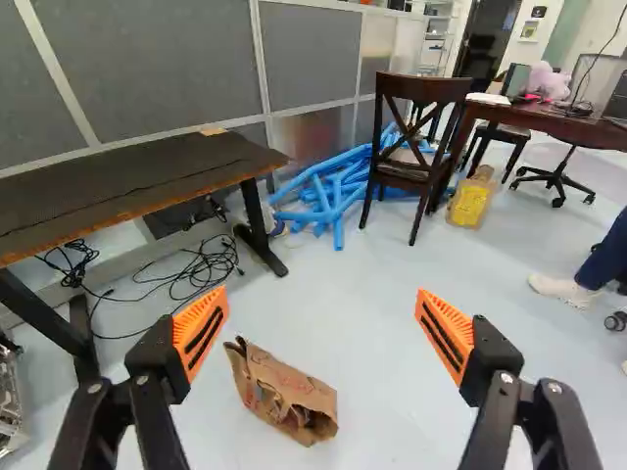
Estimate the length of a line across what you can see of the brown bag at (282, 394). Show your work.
Physical size ≈ 35.4 cm
Endpoints: (229, 360), (337, 429)
Size in the image = sqrt((337 - 229)^2 + (429 - 360)^2) = 128 px
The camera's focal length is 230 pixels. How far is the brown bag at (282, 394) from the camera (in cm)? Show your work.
Depth = focal length * physical size / size in the image = 230 * 35.4 / 128 = 63.6 cm
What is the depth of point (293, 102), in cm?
151.5
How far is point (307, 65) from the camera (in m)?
1.453
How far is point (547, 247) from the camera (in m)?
1.548
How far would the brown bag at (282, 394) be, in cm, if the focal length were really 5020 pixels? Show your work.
Depth = focal length * physical size / size in the image = 5020 * 35.4 / 128 = 1388.3 cm
